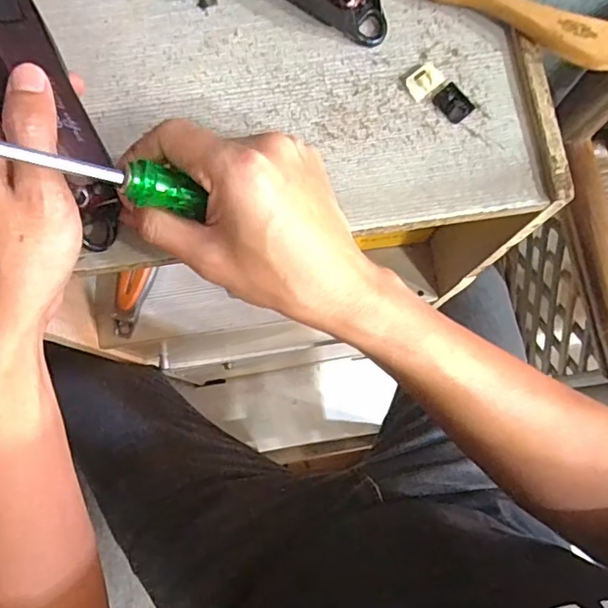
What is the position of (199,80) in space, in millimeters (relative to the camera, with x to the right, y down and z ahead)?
(-67, -143, 351)

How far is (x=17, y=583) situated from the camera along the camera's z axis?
307 mm

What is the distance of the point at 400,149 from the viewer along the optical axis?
1.121 feet

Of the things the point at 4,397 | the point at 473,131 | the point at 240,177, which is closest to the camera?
the point at 240,177

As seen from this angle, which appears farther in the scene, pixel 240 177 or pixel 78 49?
pixel 78 49

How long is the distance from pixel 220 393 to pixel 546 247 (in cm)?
71.9

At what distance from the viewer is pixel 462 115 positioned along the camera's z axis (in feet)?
1.119

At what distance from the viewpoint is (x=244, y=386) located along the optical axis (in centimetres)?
121.5

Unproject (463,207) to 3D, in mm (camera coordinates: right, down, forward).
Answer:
(97, -59, 334)

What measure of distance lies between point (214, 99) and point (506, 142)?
18.6cm

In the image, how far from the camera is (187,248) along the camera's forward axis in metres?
0.281

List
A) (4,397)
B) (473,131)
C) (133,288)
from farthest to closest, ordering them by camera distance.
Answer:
1. (133,288)
2. (473,131)
3. (4,397)

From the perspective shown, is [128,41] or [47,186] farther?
[128,41]

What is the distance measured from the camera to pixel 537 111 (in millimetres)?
339

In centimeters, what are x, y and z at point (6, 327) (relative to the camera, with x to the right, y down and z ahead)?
(-15.0, 1.2, 27.6)

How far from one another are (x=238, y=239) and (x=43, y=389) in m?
0.146

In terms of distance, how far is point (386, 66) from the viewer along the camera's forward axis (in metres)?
0.352

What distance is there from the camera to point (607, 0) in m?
0.662

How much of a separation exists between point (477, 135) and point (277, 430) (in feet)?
3.183

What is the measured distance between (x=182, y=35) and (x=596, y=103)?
64.0cm

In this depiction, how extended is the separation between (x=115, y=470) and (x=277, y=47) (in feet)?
1.537

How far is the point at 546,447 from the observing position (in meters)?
0.326

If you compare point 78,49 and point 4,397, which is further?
point 78,49
